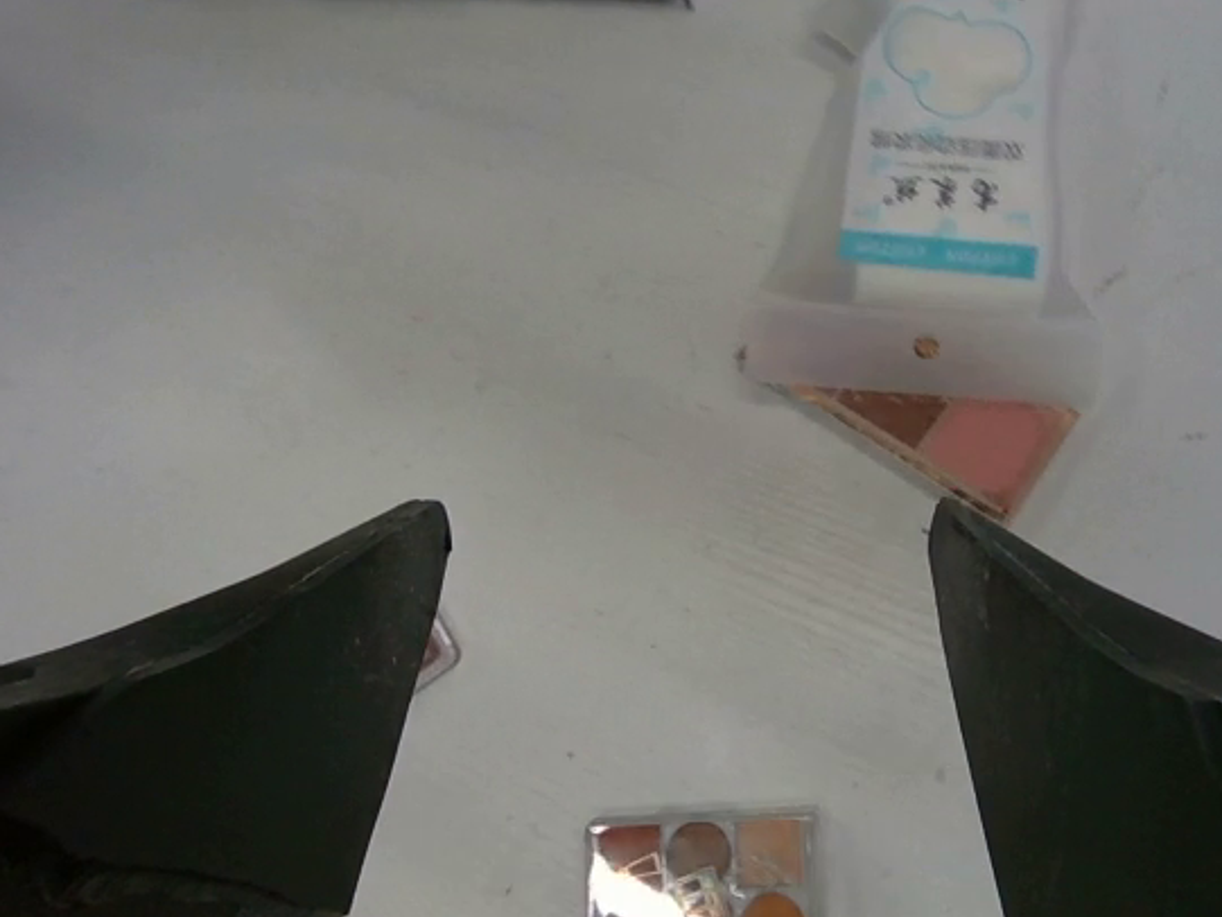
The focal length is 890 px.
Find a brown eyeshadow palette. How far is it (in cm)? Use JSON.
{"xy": [681, 881], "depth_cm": 26.4}
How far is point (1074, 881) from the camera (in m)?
0.091
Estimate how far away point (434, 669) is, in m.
0.292
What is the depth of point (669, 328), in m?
0.320
